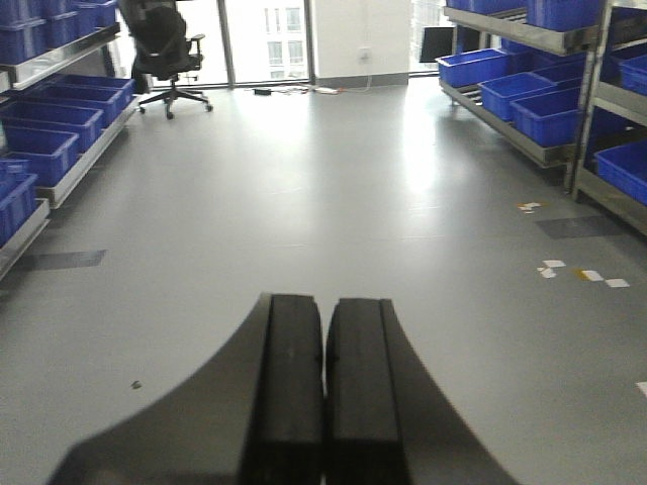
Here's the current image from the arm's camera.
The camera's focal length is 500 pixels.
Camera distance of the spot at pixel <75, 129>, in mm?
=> 2612mm.
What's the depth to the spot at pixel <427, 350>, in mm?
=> 1520mm.
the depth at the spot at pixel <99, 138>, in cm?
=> 286.3cm.
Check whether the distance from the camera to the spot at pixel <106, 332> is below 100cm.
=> No.
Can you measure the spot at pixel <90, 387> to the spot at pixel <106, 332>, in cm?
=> 24.4cm.
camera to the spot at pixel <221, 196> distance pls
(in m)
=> 2.599m.
